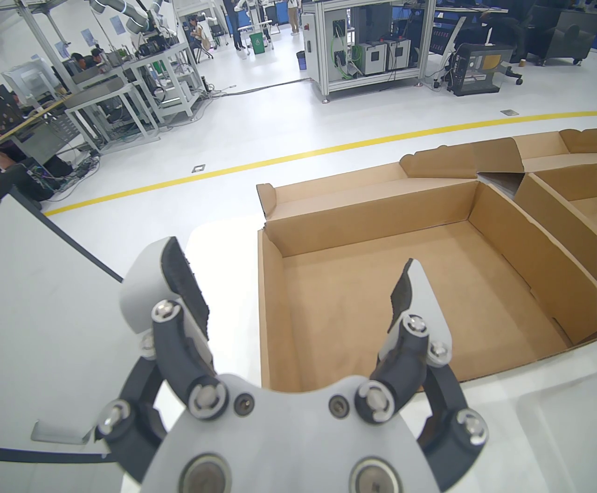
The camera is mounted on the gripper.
how far between the spot at pixel 366,140 and the spot at pixel 320,114
(in feet) Number only.
2.7
how far between the spot at pixel 475,185 and the spot at pixel 119,55
(in feet) Number only.
15.1
how far between the spot at pixel 530,227 and the spot at pixel 163,289
(in feet) Number only.
1.2
For this image, determine the depth of the spot at pixel 119,55. (in feet) Number only.
9.5
How far away from the viewer does the spot at pixel 530,227 sit? (in feet) Number only.
0.8
How far into the scene is the spot at pixel 475,185, counting from the camera? (in feet) Number only.
1.0
Report the depth value at the spot at pixel 320,114. (in feet) Number only.
8.2
